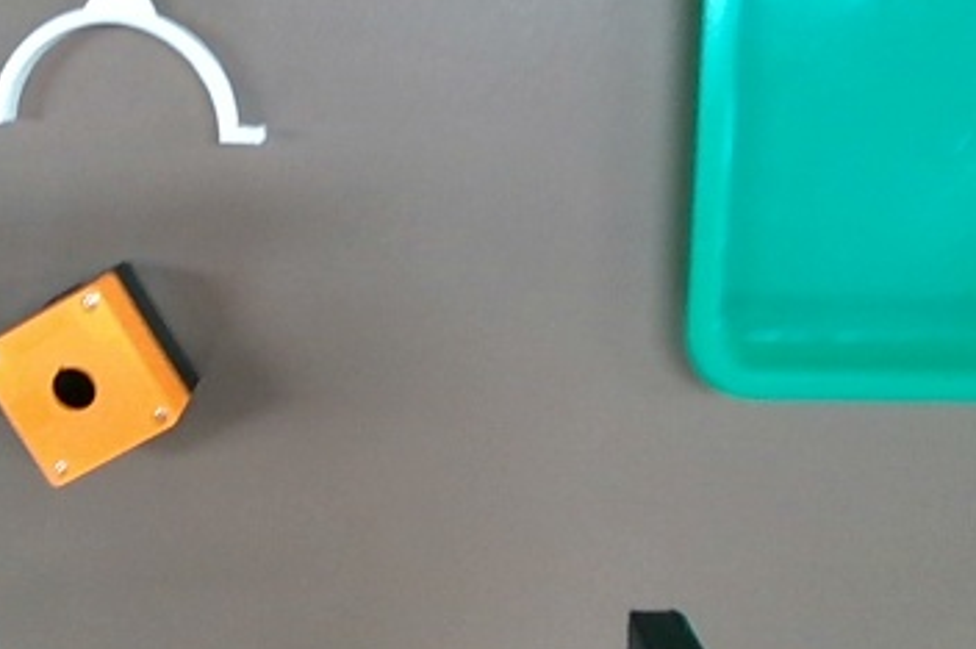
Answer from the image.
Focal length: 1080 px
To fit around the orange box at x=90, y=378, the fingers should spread 8.5 cm.
